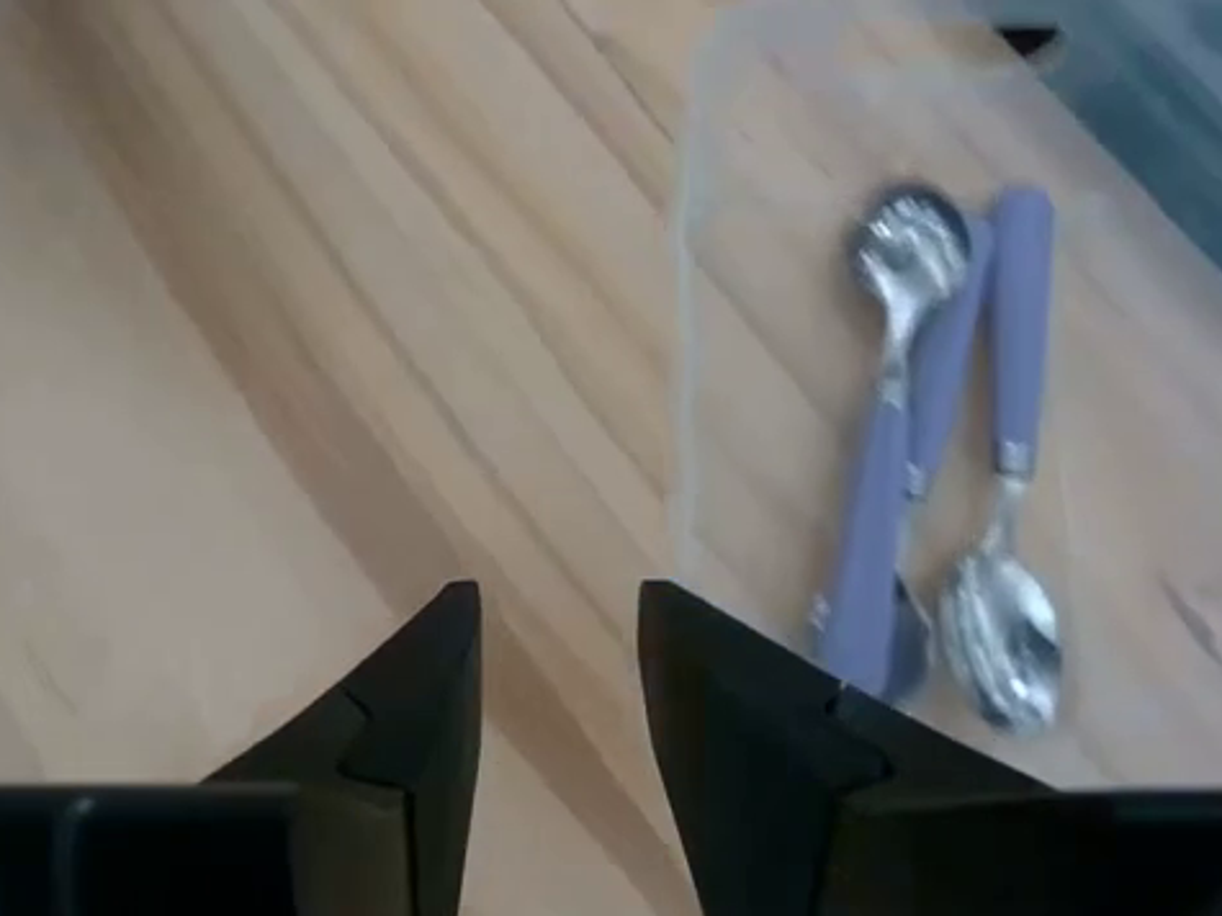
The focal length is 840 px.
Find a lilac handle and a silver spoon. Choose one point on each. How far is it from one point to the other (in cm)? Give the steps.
Lilac handle: pixel (1022, 214), depth ≈ 27.1 cm
Silver spoon: pixel (999, 621), depth ≈ 24.9 cm
Offset in the image plane ≈ 13.1 cm
Depth offset = 27.1 - 24.9 = 2.2 cm
Total distance = √(offset in the image plane² + depth offset²) = √(13.1² + 2.2²) = 13.3 cm
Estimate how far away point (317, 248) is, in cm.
28.0
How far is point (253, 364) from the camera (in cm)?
27.4
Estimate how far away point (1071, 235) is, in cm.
27.1
